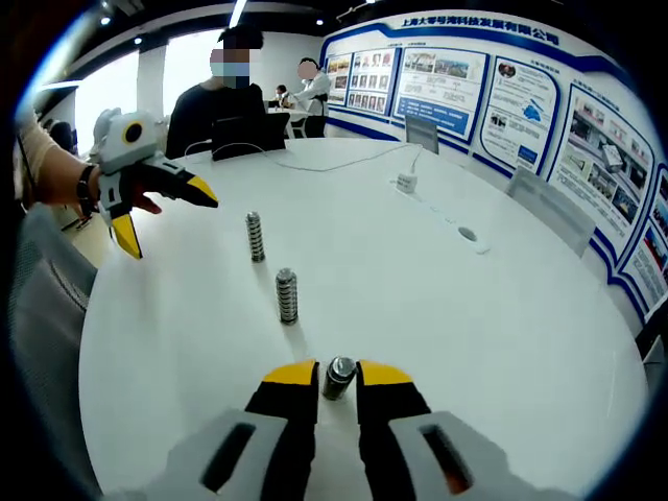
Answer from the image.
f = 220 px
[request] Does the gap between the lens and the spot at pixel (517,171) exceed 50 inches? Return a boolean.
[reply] False
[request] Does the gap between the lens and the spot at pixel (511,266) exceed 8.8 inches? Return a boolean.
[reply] True
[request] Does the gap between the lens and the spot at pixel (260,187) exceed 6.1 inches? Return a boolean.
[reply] True
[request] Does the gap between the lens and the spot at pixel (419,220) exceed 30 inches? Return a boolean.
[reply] False
